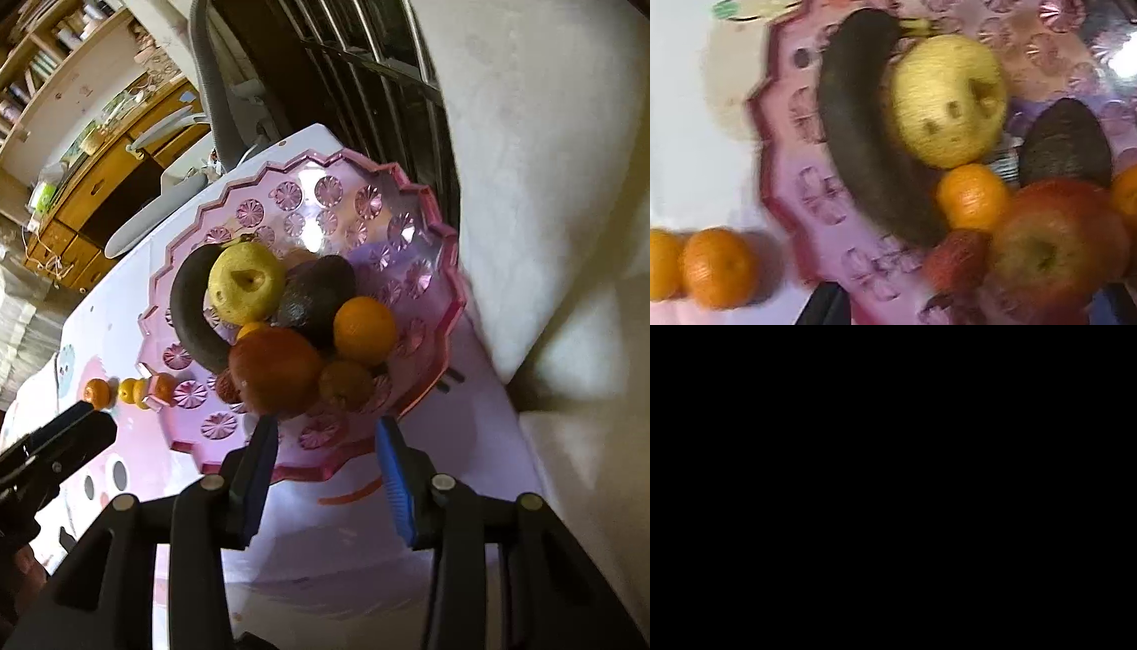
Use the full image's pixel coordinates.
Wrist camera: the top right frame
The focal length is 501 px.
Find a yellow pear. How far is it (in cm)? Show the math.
Location: (952, 100)
Opposite edges: (948, 34), (951, 169)
Span in pixels = √((951 − 948)² + (169 − 34)²) = 135 px
Real span ≈ 7.0 cm
Distance = focal length × real span / span in pixels = 501 × 7.0 / 135 = 26.0 cm
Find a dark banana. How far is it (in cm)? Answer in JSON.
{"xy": [862, 129], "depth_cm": 22.6}
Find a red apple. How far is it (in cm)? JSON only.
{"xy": [1053, 251], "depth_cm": 21.3}
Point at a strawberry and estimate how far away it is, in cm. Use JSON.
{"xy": [956, 263], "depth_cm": 22.5}
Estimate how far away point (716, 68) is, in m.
0.281
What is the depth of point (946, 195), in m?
0.255
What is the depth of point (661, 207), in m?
0.237
